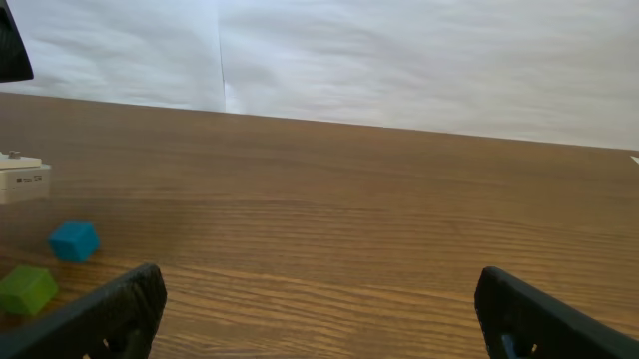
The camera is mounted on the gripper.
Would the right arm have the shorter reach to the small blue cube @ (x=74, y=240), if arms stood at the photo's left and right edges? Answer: No
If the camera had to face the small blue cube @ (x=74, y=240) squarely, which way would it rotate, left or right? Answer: Left
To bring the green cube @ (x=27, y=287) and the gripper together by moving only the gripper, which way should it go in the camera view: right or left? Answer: Left
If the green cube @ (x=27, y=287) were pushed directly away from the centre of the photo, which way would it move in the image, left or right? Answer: Left
